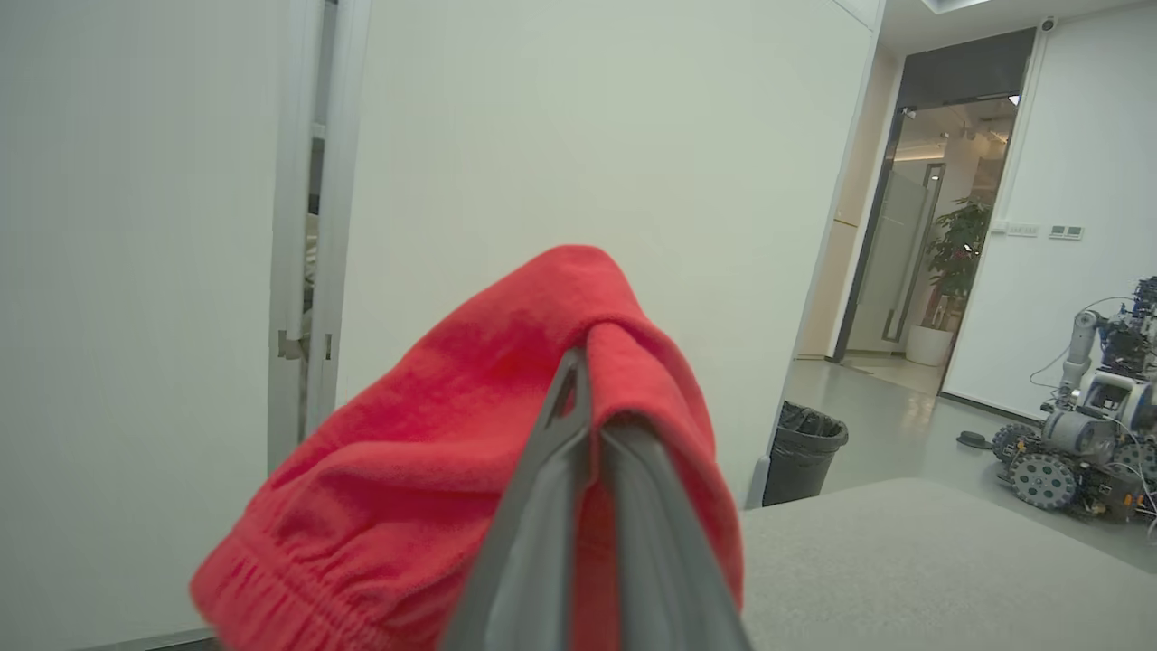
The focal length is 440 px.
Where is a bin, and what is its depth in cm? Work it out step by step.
Pixel: (801, 452)
Endpoints: (770, 452), (829, 468)
Apparent size = √((829 - 770)² + (468 - 452)²) = 61 px
Physical size ≈ 15.5 cm
Depth = focal length × physical size / apparent size = 440 × 15.5 / 61 = 111.8 cm
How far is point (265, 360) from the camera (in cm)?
56.2
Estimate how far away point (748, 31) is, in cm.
79.3
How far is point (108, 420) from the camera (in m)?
0.49
